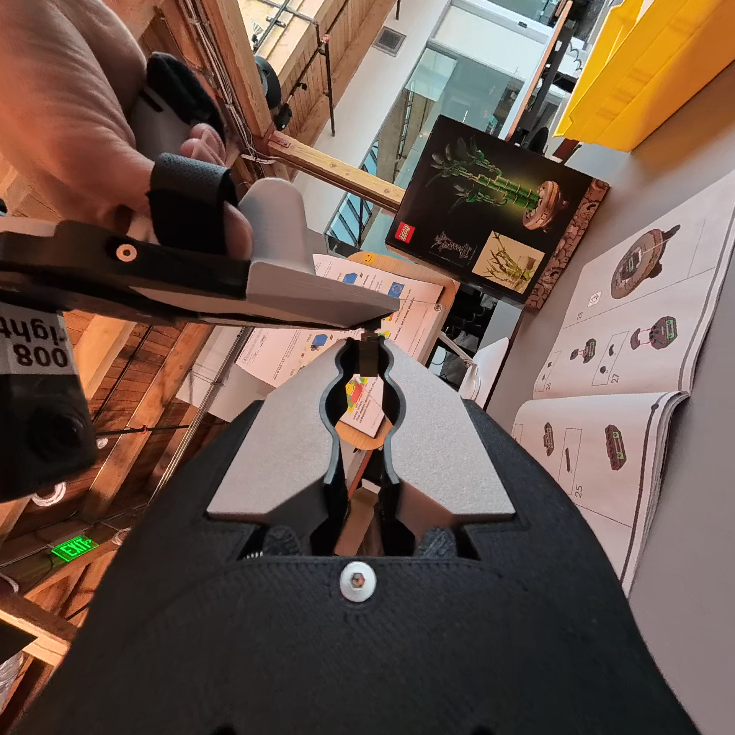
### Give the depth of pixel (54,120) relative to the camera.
0.09 m

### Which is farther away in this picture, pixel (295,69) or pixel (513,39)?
pixel (513,39)

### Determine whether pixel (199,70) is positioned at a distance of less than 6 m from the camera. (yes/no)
yes

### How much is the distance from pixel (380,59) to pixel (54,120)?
6.70 m

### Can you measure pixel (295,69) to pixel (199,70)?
1.87 m

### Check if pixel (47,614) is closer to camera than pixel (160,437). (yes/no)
yes

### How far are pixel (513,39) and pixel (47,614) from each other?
9.24 m

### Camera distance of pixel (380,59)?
4.82 m

